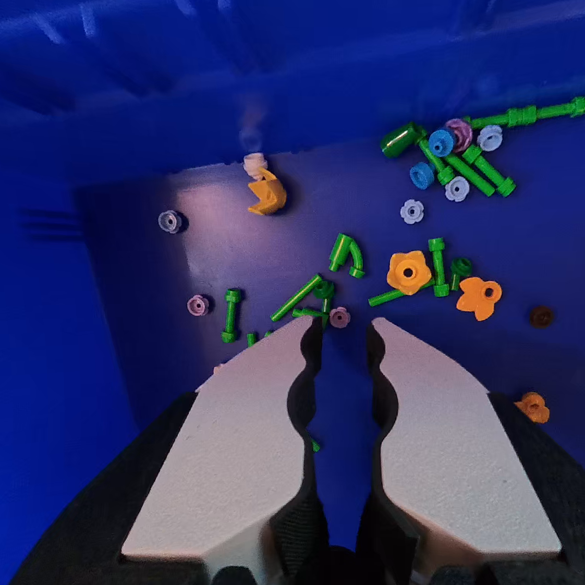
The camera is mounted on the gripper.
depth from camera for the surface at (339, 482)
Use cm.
Close to 16.0 cm.
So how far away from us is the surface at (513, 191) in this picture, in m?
It's about 0.136 m away.
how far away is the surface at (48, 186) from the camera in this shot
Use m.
0.161 m.
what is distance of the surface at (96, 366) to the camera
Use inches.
Its depth is about 6.5 in.
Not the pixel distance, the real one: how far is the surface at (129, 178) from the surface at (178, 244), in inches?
My estimate is 1.0 in.
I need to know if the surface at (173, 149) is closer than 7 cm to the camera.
no
